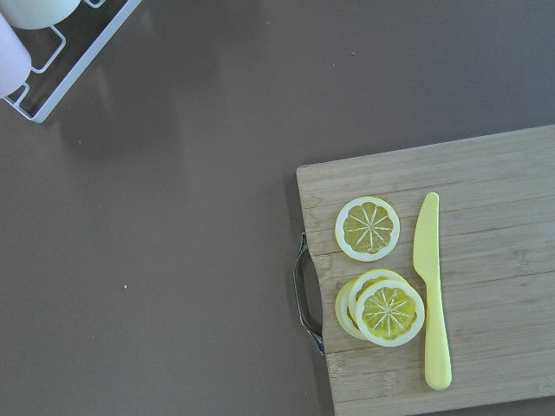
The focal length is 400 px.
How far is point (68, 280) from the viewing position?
1.303 ft

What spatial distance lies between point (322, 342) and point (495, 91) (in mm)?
288

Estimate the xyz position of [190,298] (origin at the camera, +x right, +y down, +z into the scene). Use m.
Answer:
(-0.084, 0.085, 0.388)

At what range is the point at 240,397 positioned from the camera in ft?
1.244

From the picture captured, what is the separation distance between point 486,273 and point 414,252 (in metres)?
0.066

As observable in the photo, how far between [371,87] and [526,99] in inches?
5.74

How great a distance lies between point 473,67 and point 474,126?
58 millimetres

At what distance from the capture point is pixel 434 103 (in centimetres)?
38.6

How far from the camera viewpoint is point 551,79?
14.96 inches

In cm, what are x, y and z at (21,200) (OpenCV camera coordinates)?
(-25.9, -1.0, 40.6)

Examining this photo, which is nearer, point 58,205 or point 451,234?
point 451,234

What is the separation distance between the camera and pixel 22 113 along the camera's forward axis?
1.322ft

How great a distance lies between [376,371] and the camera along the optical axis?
35.9 cm

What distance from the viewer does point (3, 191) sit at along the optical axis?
40.7 cm

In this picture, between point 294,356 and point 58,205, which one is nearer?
point 294,356

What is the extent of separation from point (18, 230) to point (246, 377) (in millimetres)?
269

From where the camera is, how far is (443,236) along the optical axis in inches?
14.31

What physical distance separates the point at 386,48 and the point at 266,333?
29.7 centimetres

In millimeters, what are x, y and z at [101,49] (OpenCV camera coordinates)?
(-180, -164, 410)

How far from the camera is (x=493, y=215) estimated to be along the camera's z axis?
36.2 centimetres

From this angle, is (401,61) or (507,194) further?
(401,61)
